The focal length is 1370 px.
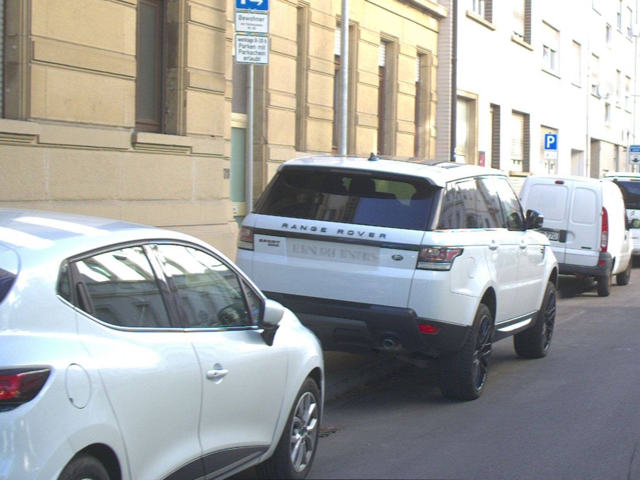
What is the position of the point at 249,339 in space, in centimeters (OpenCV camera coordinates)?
(-35, 48, 667)

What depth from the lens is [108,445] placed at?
5083 millimetres

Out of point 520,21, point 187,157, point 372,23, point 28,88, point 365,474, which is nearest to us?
point 365,474

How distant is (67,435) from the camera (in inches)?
191

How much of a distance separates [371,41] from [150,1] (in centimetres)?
856

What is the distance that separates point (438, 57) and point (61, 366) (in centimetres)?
2147

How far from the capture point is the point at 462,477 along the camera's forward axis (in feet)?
25.8

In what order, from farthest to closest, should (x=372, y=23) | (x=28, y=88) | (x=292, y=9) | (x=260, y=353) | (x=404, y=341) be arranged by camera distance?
(x=372, y=23) > (x=292, y=9) > (x=28, y=88) > (x=404, y=341) > (x=260, y=353)

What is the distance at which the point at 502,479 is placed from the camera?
25.3ft

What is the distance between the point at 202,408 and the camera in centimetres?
600

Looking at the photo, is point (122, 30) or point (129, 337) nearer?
point (129, 337)

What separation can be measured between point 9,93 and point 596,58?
34391 millimetres

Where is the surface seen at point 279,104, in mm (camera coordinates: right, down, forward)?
(-504, -1671, 17037)

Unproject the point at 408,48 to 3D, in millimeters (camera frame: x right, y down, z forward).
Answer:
(1541, -3313, 23798)

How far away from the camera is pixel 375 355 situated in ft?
33.5

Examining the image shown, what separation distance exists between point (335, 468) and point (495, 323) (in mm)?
3043

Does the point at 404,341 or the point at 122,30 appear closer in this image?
the point at 404,341

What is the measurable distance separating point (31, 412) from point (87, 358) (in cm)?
44

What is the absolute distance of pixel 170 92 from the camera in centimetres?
1398

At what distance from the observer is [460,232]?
32.8 ft

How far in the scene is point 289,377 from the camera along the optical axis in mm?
7053

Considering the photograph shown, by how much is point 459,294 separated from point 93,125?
3.92 m

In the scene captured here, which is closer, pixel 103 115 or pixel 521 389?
pixel 521 389
